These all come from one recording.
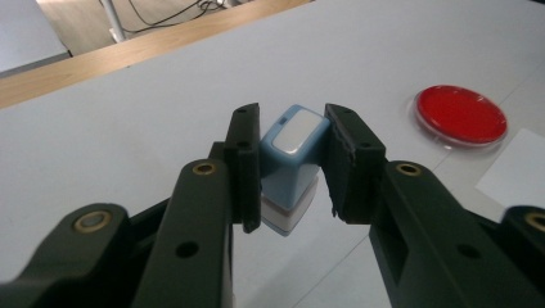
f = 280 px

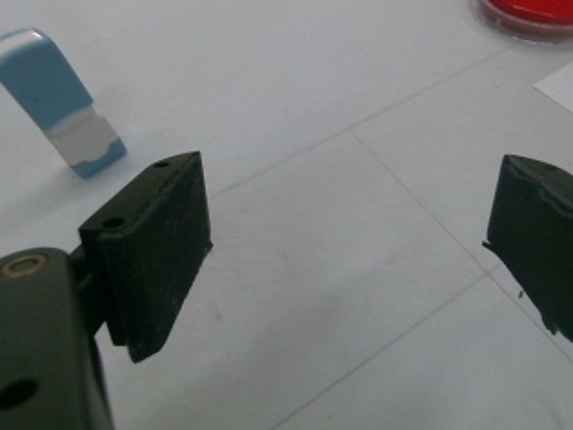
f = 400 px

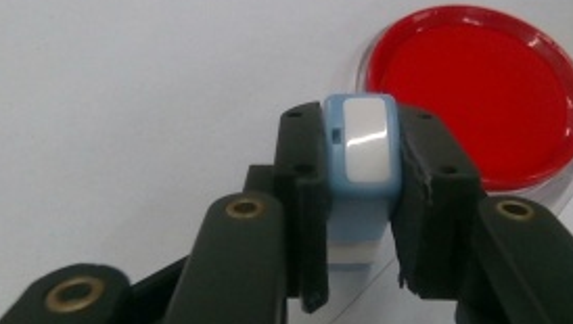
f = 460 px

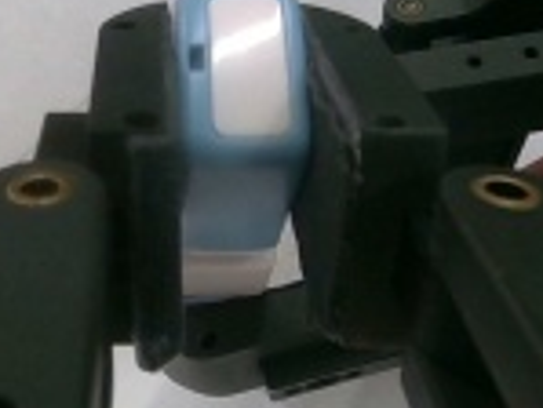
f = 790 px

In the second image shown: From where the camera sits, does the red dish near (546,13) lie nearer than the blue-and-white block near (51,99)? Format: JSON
{"estimate": false}
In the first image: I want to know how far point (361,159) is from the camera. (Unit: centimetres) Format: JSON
{"estimate_cm": 8.3}
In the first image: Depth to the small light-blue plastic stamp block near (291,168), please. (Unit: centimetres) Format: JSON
{"estimate_cm": 9.7}
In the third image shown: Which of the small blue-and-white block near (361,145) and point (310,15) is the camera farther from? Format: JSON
{"estimate": "point (310,15)"}
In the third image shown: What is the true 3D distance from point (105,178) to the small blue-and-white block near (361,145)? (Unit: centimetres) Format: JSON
{"estimate_cm": 9.0}
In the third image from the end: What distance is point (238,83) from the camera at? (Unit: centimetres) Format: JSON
{"estimate_cm": 21.5}
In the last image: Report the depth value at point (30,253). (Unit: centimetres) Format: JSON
{"estimate_cm": 6.7}
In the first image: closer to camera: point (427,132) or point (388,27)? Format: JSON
{"estimate": "point (427,132)"}
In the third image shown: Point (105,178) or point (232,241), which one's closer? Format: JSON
{"estimate": "point (232,241)"}
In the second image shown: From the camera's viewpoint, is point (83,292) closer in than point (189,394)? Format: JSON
{"estimate": true}
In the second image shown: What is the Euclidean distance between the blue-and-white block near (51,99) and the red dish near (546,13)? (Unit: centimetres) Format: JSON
{"estimate_cm": 24.3}
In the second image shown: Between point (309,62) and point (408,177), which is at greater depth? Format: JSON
{"estimate": "point (309,62)"}
